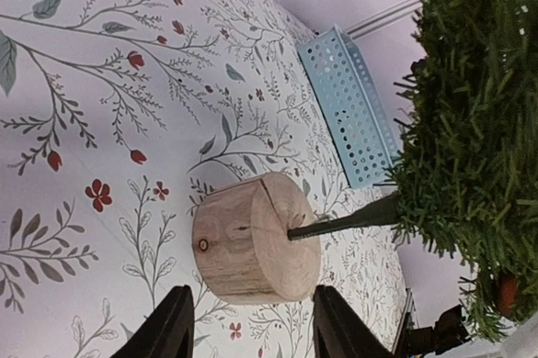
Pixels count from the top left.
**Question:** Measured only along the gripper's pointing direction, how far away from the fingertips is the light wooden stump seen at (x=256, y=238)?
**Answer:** 7.3 centimeters or so.

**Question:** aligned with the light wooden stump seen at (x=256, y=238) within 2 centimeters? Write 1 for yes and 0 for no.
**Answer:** 0

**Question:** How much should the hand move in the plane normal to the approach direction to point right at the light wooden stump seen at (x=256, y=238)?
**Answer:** It's 0.1 centimeters right and 4.0 centimeters down.

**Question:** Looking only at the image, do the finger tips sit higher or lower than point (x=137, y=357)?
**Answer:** In the image, the finger tips appear higher than point (x=137, y=357).

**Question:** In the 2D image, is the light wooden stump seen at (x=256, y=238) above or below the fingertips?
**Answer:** In the 2D image, the light wooden stump seen at (x=256, y=238) is above the fingertips.

